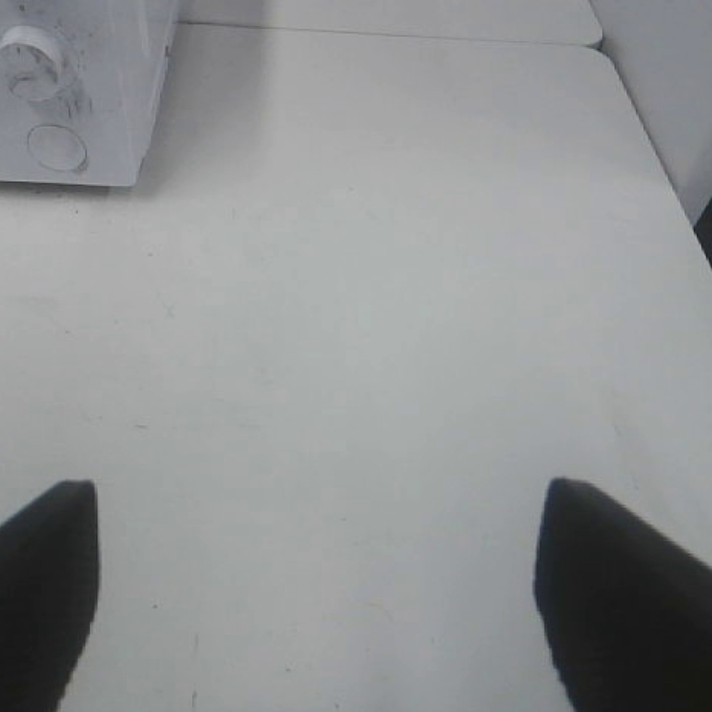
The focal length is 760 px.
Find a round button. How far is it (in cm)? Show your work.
Position in the image: (55, 145)
Edge pixels: (29, 148), (86, 148)
Size in the image = 86 - 29 = 57 px
Physical size ~ 3.6 cm
Distance = focal length * physical size / size in the image = 760 * 3.6 / 57 = 48.0 cm
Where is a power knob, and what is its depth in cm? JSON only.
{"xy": [28, 57], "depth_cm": 41.6}
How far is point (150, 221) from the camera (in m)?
0.51
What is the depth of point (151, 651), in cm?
34.1
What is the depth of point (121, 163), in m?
0.49
